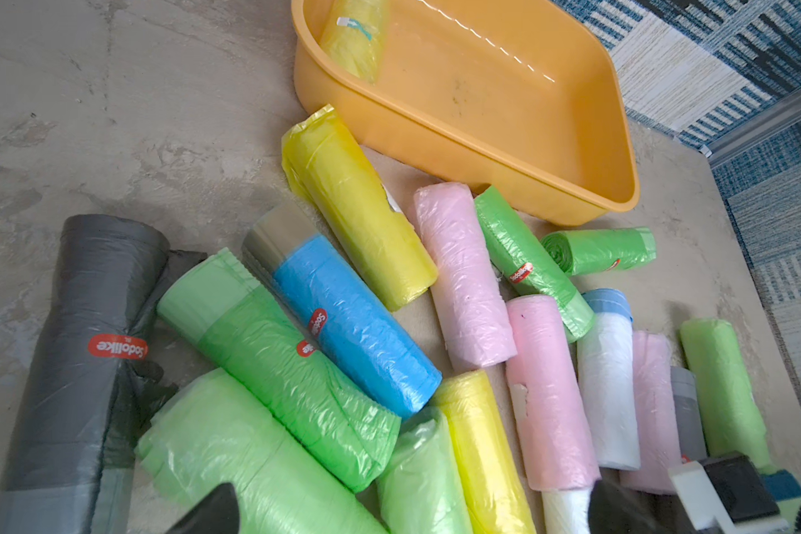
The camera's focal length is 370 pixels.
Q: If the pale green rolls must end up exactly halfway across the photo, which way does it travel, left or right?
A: Right.
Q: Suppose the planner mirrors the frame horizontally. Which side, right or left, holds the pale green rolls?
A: Right.
